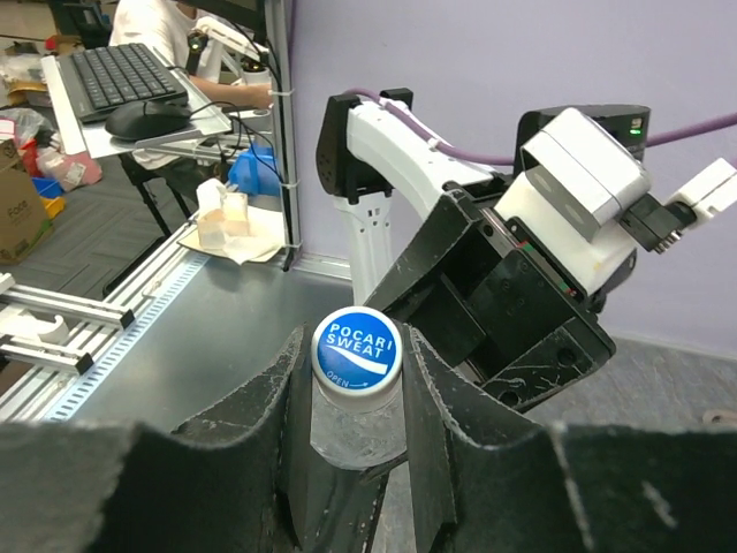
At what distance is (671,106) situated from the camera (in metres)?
0.646

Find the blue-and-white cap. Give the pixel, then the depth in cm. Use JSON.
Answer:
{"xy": [358, 343], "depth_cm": 13.7}

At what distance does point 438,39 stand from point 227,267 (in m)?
0.592

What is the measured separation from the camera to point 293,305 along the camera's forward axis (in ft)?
2.841

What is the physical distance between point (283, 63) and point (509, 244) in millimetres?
645

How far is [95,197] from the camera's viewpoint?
2700mm

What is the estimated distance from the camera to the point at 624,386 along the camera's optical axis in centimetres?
74.6

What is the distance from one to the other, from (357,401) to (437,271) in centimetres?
11.2

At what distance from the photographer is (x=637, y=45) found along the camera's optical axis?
612 millimetres

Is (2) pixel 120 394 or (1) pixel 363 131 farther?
(2) pixel 120 394

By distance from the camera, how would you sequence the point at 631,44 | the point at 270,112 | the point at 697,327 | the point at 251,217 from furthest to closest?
the point at 251,217, the point at 697,327, the point at 270,112, the point at 631,44

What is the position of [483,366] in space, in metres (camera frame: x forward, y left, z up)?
(0.242, -0.063, -0.048)

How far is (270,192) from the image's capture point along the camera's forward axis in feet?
3.707

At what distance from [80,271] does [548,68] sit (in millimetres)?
2251

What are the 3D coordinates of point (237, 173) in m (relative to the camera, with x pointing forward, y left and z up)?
(1.123, 0.321, 0.260)

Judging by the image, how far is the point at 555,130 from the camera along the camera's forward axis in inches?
6.44

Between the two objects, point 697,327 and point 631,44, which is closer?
point 631,44

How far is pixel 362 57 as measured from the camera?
2.336 feet
